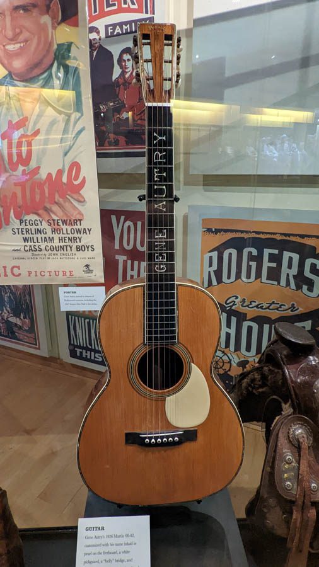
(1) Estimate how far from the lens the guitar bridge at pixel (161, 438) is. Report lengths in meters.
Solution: Looks like 0.806 meters.
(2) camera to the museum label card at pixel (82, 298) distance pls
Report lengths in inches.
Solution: Roughly 46.0 inches.
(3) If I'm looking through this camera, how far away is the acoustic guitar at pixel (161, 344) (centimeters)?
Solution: It's roughly 80.9 centimeters from the lens.
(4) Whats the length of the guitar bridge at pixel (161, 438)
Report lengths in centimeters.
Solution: Best guess, 14.8 centimeters.
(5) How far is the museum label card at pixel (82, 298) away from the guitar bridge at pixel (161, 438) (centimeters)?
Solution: Looks like 51.2 centimeters.
